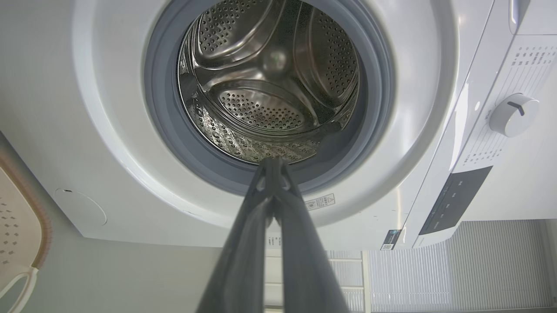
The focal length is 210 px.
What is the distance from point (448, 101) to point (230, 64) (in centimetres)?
55.4

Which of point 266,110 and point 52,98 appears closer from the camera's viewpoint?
point 52,98

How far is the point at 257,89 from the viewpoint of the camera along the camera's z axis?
67.9 cm

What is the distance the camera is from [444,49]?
242 mm

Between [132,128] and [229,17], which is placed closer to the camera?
[132,128]

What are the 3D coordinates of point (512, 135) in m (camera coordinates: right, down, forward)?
(0.327, -0.022, 0.282)

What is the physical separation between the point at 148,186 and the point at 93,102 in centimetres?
15.7

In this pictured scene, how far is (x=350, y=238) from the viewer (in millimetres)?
420

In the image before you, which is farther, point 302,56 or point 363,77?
point 302,56

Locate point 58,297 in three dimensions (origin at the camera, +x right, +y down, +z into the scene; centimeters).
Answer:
(-48.5, 32.3, 44.3)

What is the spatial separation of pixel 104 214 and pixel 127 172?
0.151m

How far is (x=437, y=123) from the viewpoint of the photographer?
11.23 inches

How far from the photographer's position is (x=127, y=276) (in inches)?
25.62

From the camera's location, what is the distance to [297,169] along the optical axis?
1.384 ft

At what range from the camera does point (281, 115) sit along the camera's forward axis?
72.7 cm

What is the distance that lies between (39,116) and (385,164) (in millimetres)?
544

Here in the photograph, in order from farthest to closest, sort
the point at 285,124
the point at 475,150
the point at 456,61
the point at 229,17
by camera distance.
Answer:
the point at 285,124 > the point at 229,17 > the point at 475,150 > the point at 456,61

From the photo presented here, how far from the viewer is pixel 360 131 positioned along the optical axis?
12.40 inches

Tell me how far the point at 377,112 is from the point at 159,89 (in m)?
0.306

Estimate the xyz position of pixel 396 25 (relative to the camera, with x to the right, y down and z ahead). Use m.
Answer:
(0.138, -0.146, 0.243)

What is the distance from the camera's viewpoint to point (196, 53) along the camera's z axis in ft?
2.073

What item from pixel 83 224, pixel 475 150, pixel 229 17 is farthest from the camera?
pixel 229 17

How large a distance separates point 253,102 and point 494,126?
1.902 ft
